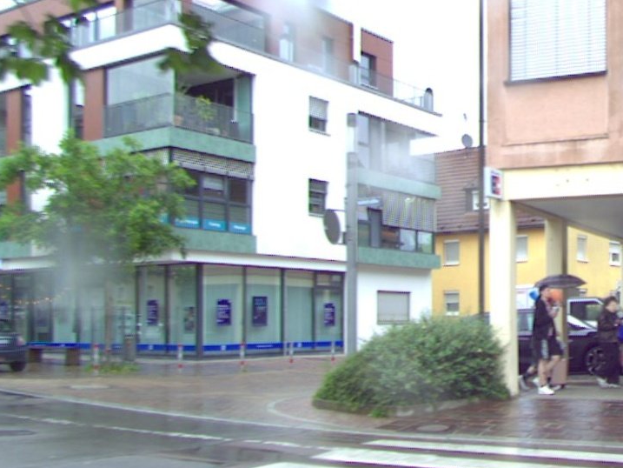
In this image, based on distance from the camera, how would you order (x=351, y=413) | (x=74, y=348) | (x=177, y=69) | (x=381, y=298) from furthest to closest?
(x=381, y=298)
(x=74, y=348)
(x=351, y=413)
(x=177, y=69)

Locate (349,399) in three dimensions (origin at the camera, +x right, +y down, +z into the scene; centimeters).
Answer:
(57, 235, 1277)

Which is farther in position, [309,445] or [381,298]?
[381,298]

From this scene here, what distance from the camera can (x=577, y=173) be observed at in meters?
12.8

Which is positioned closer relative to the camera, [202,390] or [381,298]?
[202,390]

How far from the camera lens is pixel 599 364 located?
46.9ft

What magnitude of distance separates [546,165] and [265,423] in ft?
18.4

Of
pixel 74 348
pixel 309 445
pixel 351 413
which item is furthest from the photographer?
pixel 74 348

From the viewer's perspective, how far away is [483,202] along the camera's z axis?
13749 mm

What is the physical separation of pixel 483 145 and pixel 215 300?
1699 cm

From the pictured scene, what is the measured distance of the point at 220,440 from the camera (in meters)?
10.4

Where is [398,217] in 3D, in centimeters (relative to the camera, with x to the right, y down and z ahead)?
(360, -68, 3567)

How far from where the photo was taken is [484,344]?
41.9 ft

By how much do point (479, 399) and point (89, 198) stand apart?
56.1ft

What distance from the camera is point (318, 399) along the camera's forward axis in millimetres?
13783

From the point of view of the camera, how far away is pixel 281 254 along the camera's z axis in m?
30.9

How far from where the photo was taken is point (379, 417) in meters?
12.0

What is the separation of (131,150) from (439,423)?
64.5 feet

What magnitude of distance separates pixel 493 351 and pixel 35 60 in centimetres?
884

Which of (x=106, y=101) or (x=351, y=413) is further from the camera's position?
(x=106, y=101)

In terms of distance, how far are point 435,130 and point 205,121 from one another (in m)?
12.3

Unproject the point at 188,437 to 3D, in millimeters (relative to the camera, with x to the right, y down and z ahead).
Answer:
(-1427, 2354, 10739)

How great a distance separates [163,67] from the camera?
4937 mm
